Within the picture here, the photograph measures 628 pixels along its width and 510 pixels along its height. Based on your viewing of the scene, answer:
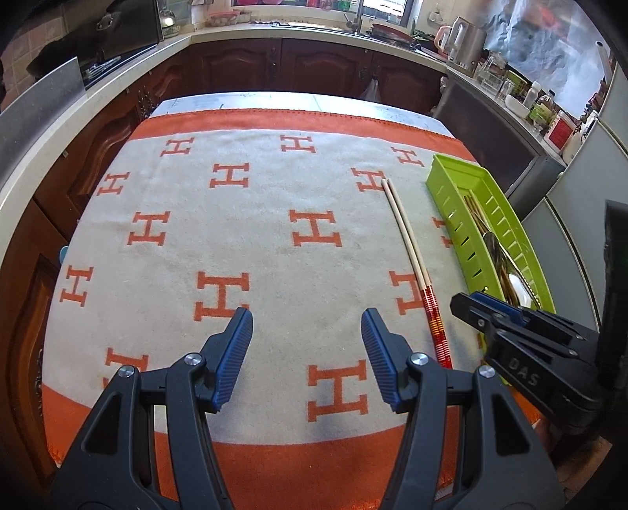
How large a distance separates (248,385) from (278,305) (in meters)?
0.069

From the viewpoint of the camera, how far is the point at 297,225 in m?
0.235

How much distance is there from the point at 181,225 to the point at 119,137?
0.376 metres

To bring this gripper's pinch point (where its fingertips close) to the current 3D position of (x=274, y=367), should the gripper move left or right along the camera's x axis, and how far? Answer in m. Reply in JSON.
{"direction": "left", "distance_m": 0.024}

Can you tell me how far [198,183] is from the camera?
0.251 metres

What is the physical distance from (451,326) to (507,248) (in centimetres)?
16.6

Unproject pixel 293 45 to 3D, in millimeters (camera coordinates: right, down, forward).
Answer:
(-52, -743, 662)

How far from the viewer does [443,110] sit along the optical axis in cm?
83.1

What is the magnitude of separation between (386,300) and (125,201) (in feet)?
1.006

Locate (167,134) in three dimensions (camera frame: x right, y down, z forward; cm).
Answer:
(-22.0, -17.5, 30.3)

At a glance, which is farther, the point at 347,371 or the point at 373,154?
the point at 373,154

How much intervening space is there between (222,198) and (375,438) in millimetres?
266

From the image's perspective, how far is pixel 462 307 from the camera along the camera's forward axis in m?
0.142

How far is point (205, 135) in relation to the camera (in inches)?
12.02

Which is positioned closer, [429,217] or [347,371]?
[347,371]

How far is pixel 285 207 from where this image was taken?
0.246m

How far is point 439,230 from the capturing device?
0.259 metres

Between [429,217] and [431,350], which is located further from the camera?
[429,217]

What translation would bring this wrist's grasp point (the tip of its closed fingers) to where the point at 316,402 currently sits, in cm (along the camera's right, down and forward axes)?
(0.7, 7.9, 1.9)

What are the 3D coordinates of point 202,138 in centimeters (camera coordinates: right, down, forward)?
(-15.2, -15.6, 30.1)

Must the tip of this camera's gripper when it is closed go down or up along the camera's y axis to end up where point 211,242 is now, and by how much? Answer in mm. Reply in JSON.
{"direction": "up", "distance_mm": 39}

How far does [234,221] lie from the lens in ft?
0.747

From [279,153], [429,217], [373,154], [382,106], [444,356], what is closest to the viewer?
[444,356]

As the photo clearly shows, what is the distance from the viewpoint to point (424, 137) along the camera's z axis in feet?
1.299

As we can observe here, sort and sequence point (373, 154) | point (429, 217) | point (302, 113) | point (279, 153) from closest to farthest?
point (429, 217)
point (279, 153)
point (373, 154)
point (302, 113)

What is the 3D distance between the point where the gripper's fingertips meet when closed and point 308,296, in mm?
66

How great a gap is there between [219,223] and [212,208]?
0.023 m
